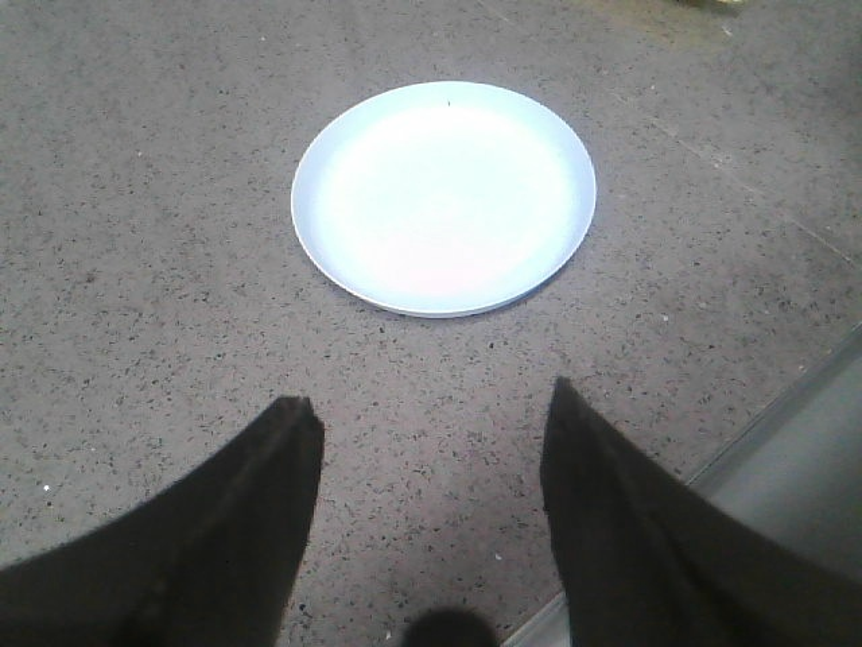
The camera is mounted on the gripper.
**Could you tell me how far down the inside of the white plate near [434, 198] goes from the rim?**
0.6 inches

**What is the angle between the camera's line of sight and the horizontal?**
59 deg

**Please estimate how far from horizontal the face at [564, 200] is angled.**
19 deg

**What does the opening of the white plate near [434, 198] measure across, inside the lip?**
6.8 inches

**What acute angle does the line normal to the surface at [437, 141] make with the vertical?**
2 deg

